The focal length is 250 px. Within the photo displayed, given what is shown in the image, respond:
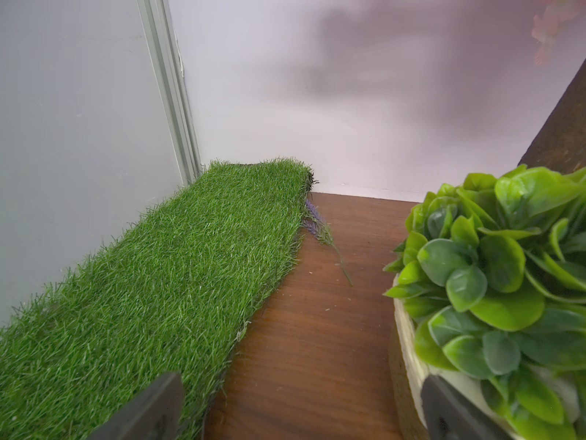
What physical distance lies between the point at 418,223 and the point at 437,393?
0.311 feet

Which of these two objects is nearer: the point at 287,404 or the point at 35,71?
the point at 287,404

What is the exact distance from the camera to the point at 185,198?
1.287 ft

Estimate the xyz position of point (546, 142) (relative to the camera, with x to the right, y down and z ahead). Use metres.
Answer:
(0.242, -0.070, 0.231)

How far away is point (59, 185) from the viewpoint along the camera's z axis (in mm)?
302

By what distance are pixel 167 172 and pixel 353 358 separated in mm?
438

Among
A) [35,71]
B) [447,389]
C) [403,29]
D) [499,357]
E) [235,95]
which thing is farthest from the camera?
[235,95]

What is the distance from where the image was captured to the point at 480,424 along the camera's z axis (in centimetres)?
6.2

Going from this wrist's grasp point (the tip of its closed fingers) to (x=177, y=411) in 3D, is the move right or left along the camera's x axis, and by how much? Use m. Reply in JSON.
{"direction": "left", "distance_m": 0.046}

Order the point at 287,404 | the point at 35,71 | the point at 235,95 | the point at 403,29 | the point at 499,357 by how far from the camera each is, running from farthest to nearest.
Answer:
the point at 235,95 → the point at 403,29 → the point at 35,71 → the point at 287,404 → the point at 499,357

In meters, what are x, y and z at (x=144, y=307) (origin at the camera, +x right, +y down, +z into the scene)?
(-0.139, 0.077, 0.231)

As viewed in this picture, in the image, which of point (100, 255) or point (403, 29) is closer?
point (100, 255)

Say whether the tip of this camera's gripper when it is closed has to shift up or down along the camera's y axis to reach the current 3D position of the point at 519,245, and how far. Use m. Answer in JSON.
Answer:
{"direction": "up", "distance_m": 0.043}

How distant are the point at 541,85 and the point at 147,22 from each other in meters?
0.595

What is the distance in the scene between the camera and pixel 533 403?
95 millimetres

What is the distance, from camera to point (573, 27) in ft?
1.082

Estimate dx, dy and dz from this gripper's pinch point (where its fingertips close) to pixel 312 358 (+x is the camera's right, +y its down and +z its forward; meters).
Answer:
(0.015, 0.065, 0.128)

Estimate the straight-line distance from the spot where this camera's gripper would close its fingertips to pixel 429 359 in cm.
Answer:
7.6

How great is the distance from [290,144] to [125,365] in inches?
16.11

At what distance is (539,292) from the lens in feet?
0.319

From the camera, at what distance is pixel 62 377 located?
0.175 metres

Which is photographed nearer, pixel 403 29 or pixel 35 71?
pixel 35 71

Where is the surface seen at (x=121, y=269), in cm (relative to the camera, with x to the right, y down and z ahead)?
(-18.3, 5.0, 26.5)

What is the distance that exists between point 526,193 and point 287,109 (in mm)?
407

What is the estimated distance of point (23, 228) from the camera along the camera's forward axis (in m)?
0.271

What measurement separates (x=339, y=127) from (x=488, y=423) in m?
0.447

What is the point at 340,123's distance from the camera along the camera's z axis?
0.452 metres
